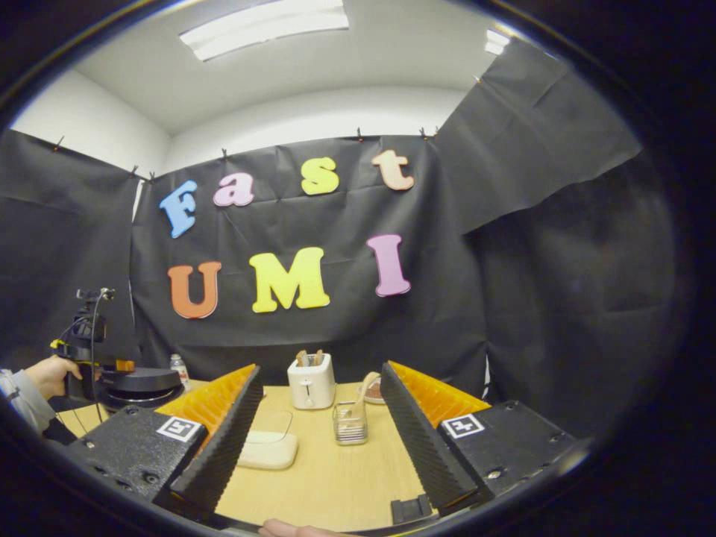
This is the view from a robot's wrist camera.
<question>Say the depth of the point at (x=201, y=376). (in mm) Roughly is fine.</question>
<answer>870 mm</answer>
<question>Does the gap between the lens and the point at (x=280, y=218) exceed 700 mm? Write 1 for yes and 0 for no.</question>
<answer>1</answer>
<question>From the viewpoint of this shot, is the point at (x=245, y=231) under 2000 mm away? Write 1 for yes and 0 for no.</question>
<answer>1</answer>
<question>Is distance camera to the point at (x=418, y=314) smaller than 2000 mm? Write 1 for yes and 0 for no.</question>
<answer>1</answer>
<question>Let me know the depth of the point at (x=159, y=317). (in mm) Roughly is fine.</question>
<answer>879 mm</answer>
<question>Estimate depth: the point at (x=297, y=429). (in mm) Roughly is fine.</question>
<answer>485 mm</answer>
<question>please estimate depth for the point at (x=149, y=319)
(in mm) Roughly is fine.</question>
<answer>862 mm</answer>
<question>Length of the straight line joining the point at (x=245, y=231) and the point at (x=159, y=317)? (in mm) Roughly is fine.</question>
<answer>688 mm</answer>
